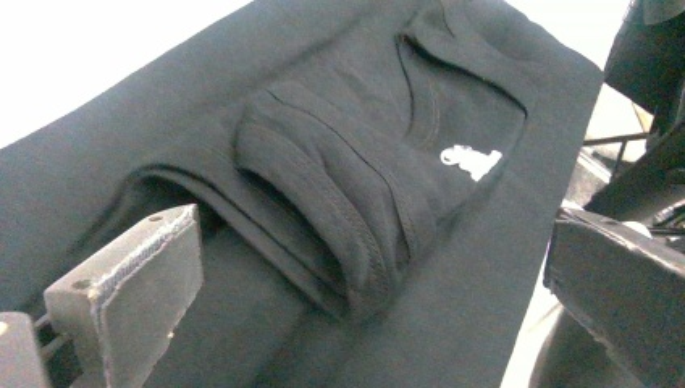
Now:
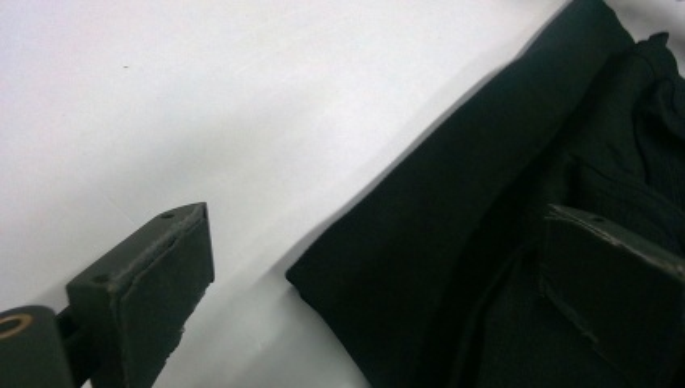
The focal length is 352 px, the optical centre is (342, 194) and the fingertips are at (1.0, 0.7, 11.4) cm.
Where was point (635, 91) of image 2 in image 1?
[402, 13]
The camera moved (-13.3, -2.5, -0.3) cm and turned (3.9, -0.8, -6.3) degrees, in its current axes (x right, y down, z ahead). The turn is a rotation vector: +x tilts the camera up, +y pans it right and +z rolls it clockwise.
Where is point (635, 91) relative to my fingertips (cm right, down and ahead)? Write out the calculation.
In image 1: (402, 13)
Lens distortion: small
Corrected for the turn = (402, 13) rotated by (-3.9, 0.8, 6.3) degrees = (423, 49)
Parallax in x = 423 − 635 = -212 px
Pixels from centre = 423 − 342 = 81 px
Depth = (focal length × move right − pixels from centre × move ahead) ÷ parallax = (352 × (-13.3) − 81 × (-0.3)) ÷ (-212) = (-4681.6 − (-24.3)) ÷ (-212) = -4657.3 ÷ (-212) = 22.0 cm
Right of the camera ≈ 18.5 cm
Down from the camera ≈ -6.5 cm
From the fingertips = (right, down, depth) − fingertips = (18.5, -6.5, 22.0) − (1.0, 0.7, 11.4) = (17.5, -7.2, 10.6) cm
Between the fingers? no
